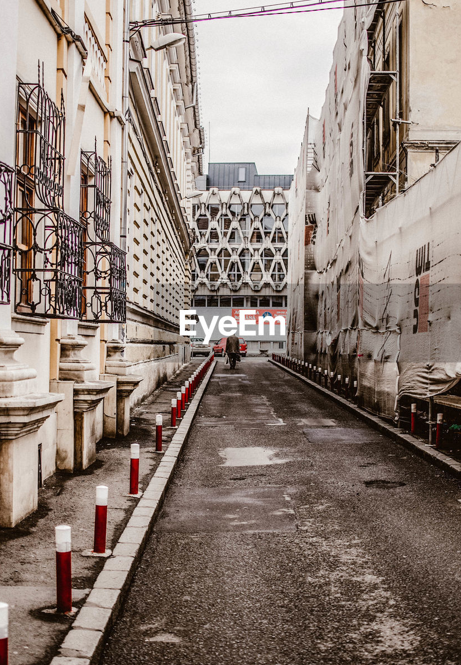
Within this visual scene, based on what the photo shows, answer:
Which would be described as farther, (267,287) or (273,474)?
(267,287)

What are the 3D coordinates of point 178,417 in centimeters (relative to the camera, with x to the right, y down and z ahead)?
(-100, 166, 1493)

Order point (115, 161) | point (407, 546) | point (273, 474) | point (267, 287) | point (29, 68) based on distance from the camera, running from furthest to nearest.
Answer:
point (267, 287), point (115, 161), point (273, 474), point (29, 68), point (407, 546)

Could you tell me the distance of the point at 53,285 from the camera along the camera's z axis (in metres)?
9.10

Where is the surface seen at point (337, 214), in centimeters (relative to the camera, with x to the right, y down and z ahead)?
(332, -367, 2381)

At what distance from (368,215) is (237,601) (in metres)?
18.8

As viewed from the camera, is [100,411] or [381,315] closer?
[100,411]

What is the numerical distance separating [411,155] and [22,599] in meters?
15.6

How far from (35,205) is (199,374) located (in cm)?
1775

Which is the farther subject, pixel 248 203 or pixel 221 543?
pixel 248 203

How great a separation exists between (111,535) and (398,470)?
4.99m

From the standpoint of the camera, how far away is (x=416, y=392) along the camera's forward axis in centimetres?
1180

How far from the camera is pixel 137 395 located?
53.9ft

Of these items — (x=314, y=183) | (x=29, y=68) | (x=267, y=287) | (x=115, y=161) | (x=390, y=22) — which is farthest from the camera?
(x=267, y=287)

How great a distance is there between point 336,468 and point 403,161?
34.4ft

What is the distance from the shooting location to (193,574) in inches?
226

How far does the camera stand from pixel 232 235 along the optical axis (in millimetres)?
76634

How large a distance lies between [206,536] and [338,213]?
1785cm

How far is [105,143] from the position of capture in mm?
13007

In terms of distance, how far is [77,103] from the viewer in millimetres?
9536

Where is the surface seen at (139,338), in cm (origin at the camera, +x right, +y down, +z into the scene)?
(-217, 15, 1837)

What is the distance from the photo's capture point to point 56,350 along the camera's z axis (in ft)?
30.7

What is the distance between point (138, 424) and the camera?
13837 millimetres
